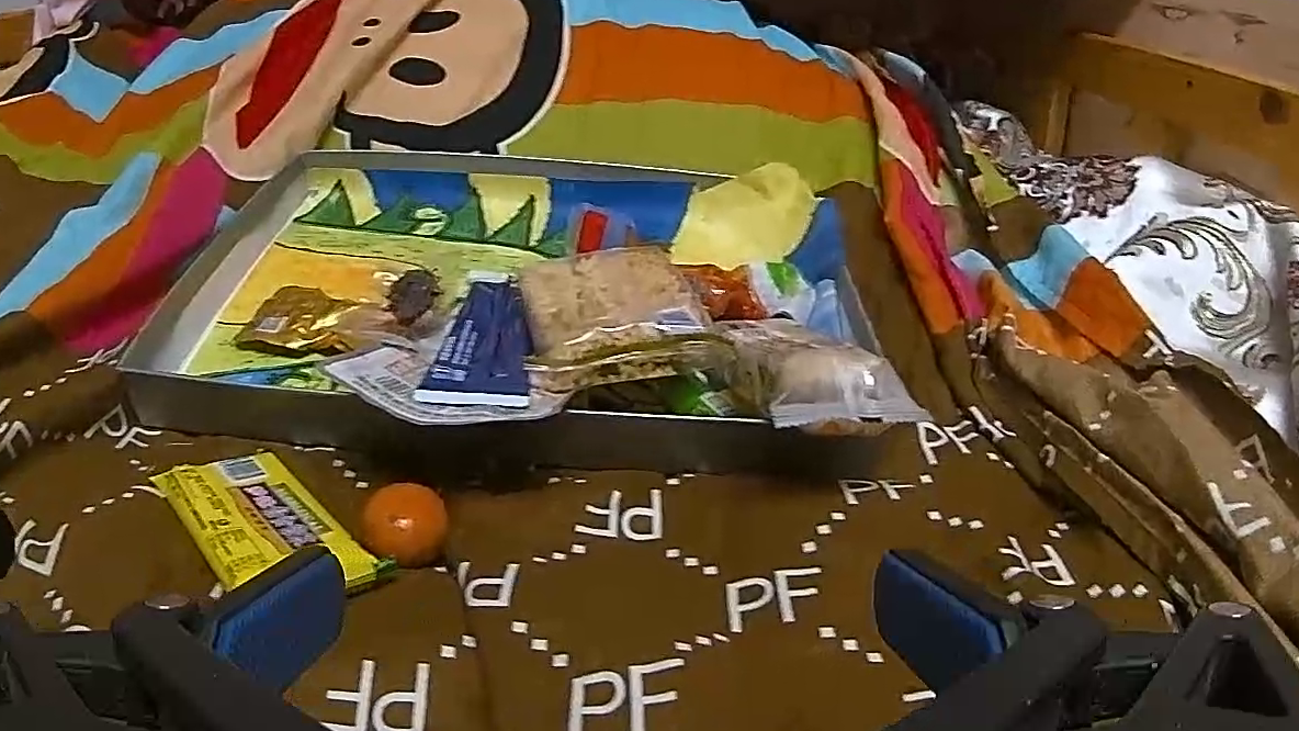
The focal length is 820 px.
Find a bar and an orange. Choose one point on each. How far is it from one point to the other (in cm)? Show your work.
Bar: pixel (272, 517), depth: about 27.6 cm
Orange: pixel (406, 525), depth: about 28.9 cm
Difference across the image: about 4.8 cm
Depth difference = 28.9 - 27.6 = 1.3 cm
Distance = sqrt(difference across the image^2 + depth difference^2) = sqrt(4.8^2 + 1.3^2) = 5.0 cm
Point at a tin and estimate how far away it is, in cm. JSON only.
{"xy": [195, 391], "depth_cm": 33.9}
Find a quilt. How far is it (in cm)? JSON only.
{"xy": [656, 698], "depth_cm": 21.6}
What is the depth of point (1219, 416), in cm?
27.1
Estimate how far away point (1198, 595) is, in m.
0.21
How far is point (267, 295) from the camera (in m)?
0.45
